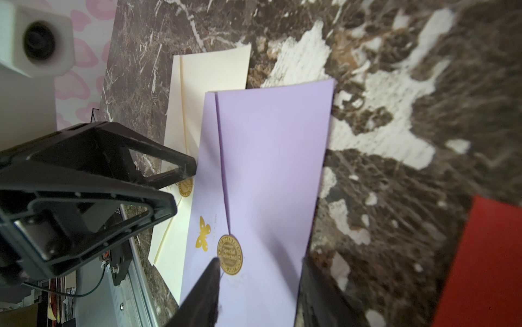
Question: With image rows numbered from the top starting at zero, is the row number of the round gold seal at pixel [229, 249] larger than that of the envelope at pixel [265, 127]?
Answer: yes

Question: Scanning this photo from top to bottom, which do you reach first, the round gold seal or the envelope?
Answer: the envelope

